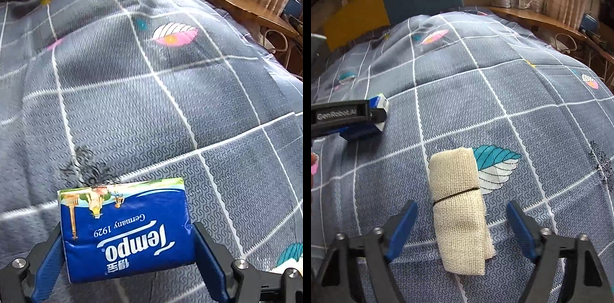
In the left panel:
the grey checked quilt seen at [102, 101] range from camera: 18.3 centimeters
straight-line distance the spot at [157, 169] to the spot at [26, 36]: 31.6 centimeters
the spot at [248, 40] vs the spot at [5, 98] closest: the spot at [5, 98]
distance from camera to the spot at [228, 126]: 20.1 centimeters
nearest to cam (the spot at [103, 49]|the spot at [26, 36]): the spot at [103, 49]
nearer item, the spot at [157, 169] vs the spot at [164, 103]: the spot at [157, 169]
